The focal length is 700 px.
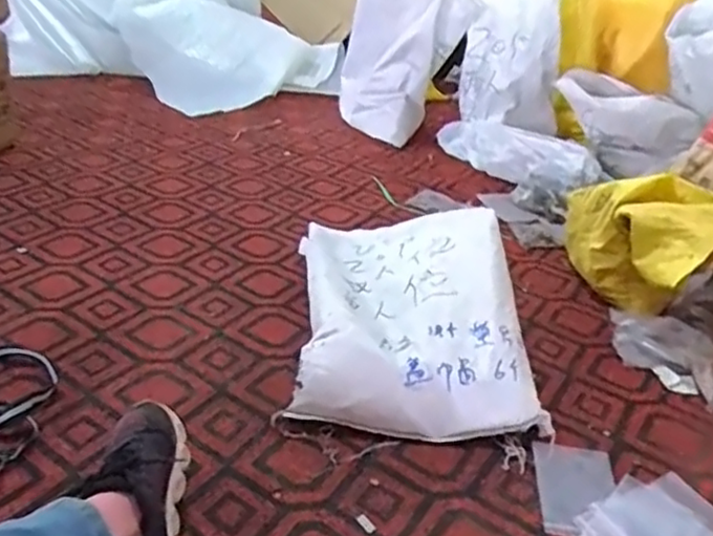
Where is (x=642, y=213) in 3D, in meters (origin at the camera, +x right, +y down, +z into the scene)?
(0.464, -0.089, 1.152)

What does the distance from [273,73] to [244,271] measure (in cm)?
109.8

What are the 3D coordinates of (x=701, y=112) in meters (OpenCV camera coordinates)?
(0.849, -0.382, 1.744)

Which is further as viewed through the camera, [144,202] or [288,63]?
[288,63]

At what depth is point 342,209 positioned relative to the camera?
5.050 feet

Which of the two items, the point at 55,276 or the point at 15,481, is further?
the point at 55,276

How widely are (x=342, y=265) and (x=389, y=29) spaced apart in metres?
0.870

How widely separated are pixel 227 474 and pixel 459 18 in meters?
1.328

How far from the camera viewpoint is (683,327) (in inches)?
45.90

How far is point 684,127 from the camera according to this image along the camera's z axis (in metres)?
1.741

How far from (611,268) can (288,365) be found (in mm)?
618

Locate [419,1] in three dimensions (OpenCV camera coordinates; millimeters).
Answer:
(155, -653, 1719)

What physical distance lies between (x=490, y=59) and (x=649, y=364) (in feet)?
3.084

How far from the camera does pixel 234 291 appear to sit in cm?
122.4

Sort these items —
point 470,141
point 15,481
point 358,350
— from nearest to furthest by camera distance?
point 15,481 → point 358,350 → point 470,141

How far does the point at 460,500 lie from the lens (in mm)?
857

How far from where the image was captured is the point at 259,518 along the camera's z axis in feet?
2.626

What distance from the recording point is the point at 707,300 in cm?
127.0

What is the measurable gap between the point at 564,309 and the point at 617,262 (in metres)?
0.123

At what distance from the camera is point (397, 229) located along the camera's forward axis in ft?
4.272

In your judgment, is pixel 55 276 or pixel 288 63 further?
pixel 288 63

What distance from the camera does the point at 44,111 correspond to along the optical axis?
5.452ft

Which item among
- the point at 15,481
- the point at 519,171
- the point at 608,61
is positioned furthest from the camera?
the point at 608,61
